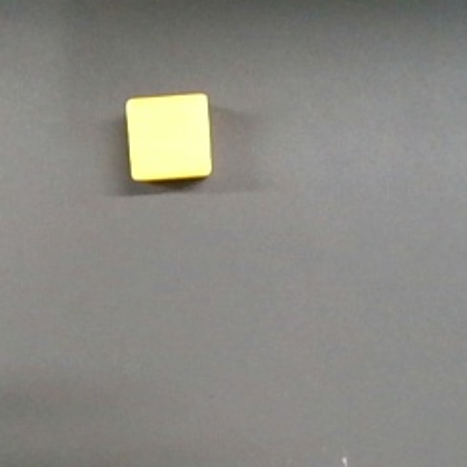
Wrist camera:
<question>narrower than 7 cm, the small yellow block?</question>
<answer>Yes.</answer>
